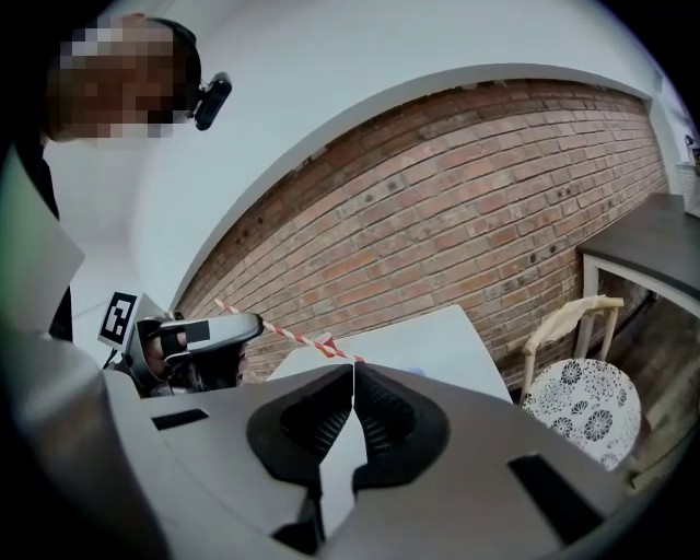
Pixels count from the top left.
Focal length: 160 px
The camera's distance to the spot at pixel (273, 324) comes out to 83.7 cm.
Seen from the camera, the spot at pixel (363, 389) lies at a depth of 9.1 cm.
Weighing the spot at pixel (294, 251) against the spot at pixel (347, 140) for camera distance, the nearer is the spot at pixel (347, 140).
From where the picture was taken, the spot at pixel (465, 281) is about 52.7 cm away.
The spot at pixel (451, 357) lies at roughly 35.4 cm from the camera.
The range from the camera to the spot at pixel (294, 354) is 77.9 cm.
